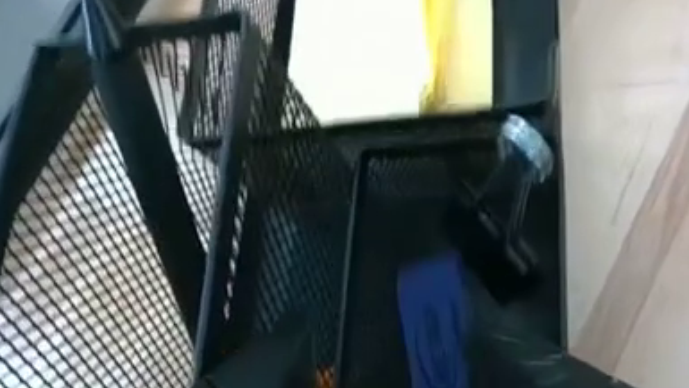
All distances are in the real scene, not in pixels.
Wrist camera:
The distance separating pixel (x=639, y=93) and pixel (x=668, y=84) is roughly 0.8cm.
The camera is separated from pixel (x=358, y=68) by 19.7cm.
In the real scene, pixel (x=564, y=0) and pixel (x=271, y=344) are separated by 16.3cm, point to point.
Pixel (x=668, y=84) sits 17.3cm from the camera.
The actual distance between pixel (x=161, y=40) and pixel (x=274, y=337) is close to 6.2cm.
